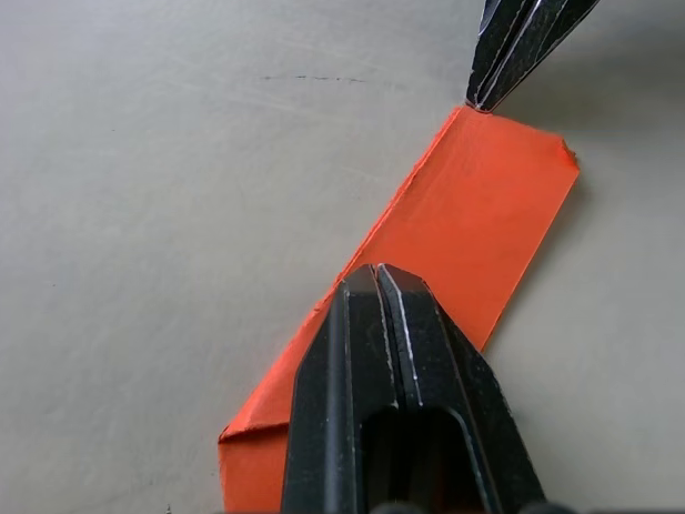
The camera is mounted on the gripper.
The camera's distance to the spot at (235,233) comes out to 11 cm.
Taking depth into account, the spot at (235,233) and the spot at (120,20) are 11 cm apart.
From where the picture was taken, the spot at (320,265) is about 11 cm away.
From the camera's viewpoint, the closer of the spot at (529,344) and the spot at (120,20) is the spot at (529,344).
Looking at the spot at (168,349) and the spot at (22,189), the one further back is the spot at (22,189).
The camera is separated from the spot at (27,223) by 12 cm.
